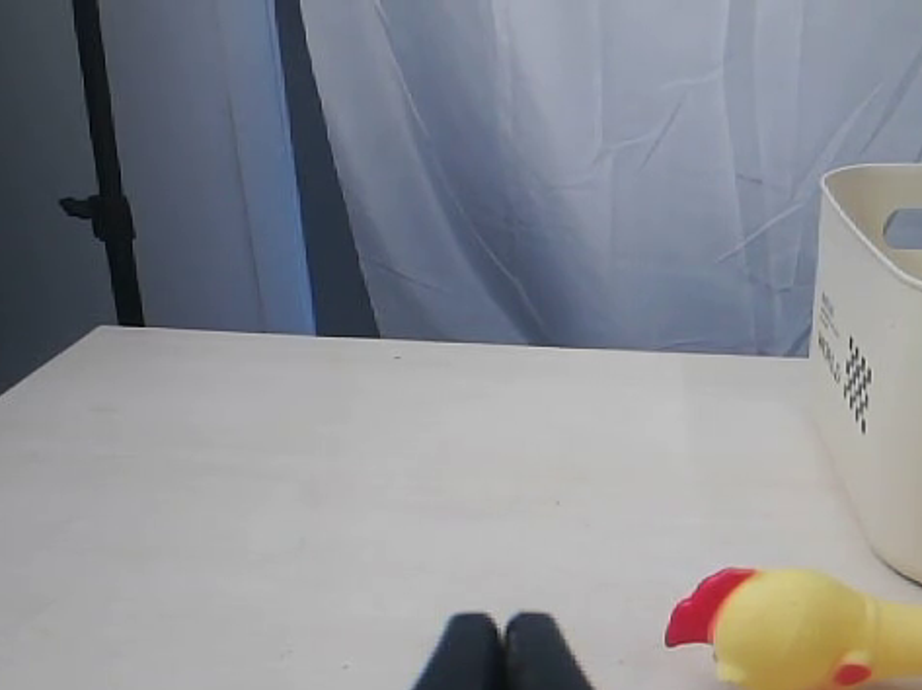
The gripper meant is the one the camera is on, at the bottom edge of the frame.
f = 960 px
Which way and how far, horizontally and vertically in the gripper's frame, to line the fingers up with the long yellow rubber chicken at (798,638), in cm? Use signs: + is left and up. (-10.8, -12.4)
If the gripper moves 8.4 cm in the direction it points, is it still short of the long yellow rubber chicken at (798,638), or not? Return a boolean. True
